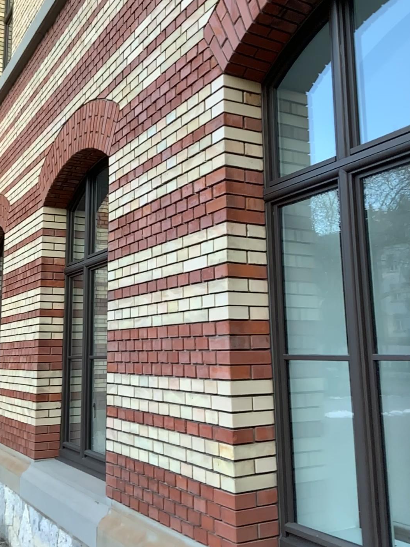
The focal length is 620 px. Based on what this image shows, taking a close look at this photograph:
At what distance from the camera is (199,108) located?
3.32 m

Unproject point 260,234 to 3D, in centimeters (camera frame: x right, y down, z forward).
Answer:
(27, -19, 302)

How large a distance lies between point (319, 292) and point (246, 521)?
1208 millimetres

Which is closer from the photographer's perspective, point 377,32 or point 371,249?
point 371,249

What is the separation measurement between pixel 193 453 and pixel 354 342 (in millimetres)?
1136

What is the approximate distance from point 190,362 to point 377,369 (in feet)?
3.42

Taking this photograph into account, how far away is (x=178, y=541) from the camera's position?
3.25 meters

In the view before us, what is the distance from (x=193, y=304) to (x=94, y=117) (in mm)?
2270

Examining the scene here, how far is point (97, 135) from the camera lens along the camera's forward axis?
4.79m

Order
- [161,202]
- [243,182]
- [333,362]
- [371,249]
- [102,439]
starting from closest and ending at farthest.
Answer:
[371,249]
[243,182]
[333,362]
[161,202]
[102,439]

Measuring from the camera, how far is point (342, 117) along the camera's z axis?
3.20m

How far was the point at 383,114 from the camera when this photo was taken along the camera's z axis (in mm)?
3573

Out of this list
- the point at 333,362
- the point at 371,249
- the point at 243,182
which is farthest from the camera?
the point at 333,362

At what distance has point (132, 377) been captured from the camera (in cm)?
392

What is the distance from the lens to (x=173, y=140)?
357 cm

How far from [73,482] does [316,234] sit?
2773mm

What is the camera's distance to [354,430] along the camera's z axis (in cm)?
258

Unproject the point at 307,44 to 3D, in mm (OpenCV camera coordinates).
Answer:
(515, -1147, 3051)

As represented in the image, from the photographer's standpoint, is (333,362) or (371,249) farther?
(333,362)

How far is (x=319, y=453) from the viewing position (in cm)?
326

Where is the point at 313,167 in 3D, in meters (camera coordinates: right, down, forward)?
(0.53, -0.52, 3.00)

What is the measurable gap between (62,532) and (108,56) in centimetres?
356

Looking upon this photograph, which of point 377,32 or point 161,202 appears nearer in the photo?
point 377,32
